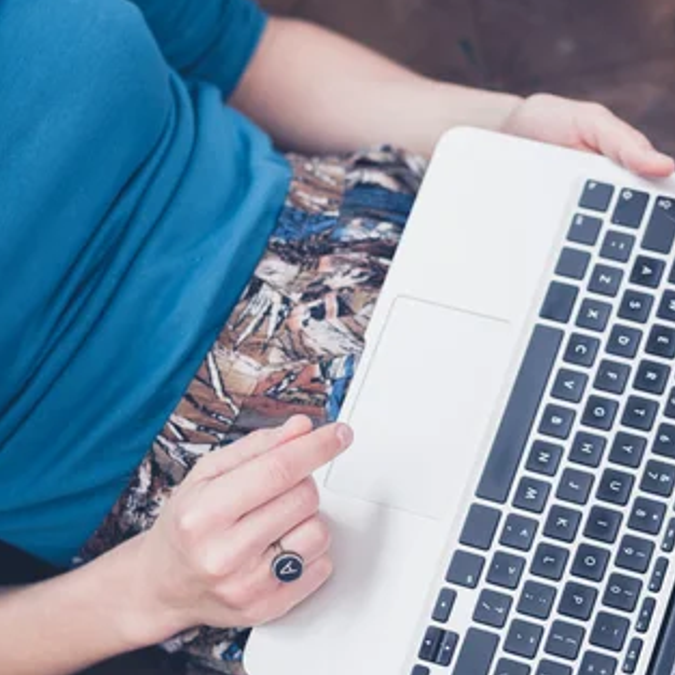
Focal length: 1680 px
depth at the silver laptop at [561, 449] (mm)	831
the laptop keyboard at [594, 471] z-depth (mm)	825
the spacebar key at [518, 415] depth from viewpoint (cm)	84
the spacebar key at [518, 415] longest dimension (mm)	90
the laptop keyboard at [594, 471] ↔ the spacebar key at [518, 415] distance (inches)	2
